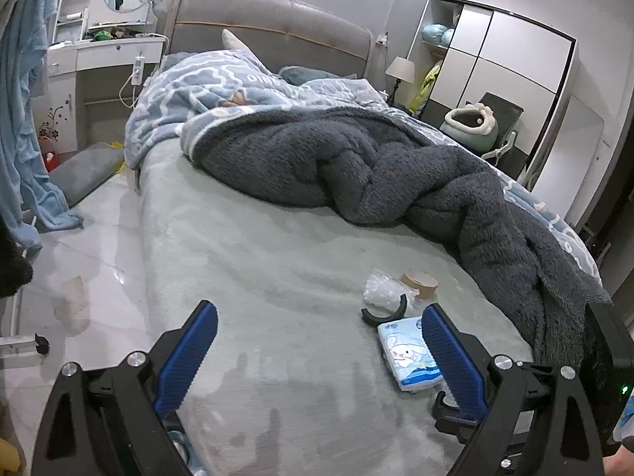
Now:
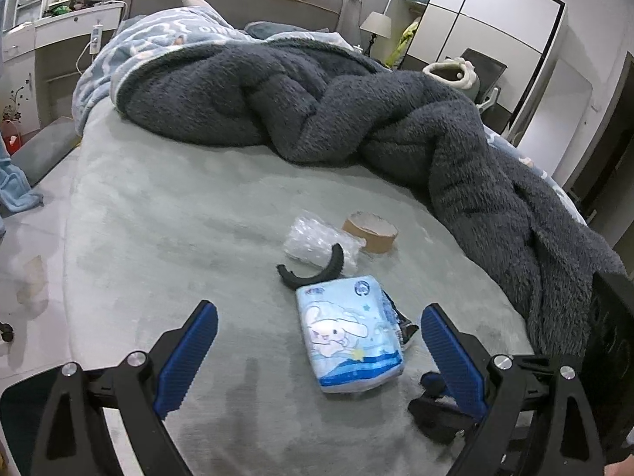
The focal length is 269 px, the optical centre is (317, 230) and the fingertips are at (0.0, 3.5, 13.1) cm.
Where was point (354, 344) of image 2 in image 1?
[420, 359]
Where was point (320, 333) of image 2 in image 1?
[398, 353]
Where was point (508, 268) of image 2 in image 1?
[519, 307]
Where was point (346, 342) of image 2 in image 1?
[414, 358]
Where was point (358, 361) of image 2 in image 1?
[423, 369]
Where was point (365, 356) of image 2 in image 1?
[426, 366]
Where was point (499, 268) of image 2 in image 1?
[513, 308]
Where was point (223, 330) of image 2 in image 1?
[329, 355]
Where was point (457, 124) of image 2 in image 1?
[483, 196]
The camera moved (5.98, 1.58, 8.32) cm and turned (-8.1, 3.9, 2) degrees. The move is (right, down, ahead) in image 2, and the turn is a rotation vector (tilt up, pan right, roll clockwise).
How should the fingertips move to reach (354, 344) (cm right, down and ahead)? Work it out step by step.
Match in image 1: (420, 359)
Lens distortion: too large to triangulate
Depth by eye ≈ 14.5 cm
Right of the camera ≈ 2.2 cm
Down from the camera ≈ 6.7 cm
From the fingertips = (right, down, depth) - fingertips = (2.2, 6.7, 14.5) - (0.0, 3.5, 13.1) = (2.2, 3.2, 1.4) cm
Between the fingers? no
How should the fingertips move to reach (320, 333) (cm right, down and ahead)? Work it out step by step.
Match in image 1: (398, 353)
Lens distortion: too large to triangulate
Depth by eye ≈ 15.0 cm
Right of the camera ≈ 0.2 cm
Down from the camera ≈ 6.1 cm
From the fingertips = (right, down, depth) - fingertips = (0.2, 6.1, 15.0) - (0.0, 3.5, 13.1) = (0.2, 2.6, 1.9) cm
Between the fingers? no
